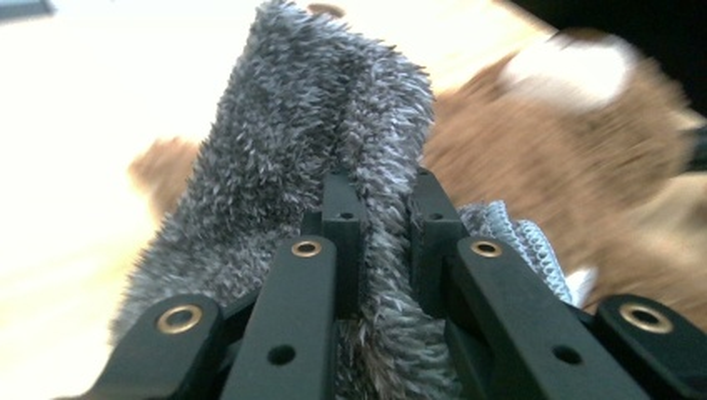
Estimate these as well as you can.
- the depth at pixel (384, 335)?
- The picture puts pixel (384, 335) at a depth of 0.078 m.
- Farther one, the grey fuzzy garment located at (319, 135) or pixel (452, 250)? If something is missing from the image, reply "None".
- Between the grey fuzzy garment located at (319, 135) and pixel (452, 250), the object deeper in the scene is the grey fuzzy garment located at (319, 135).
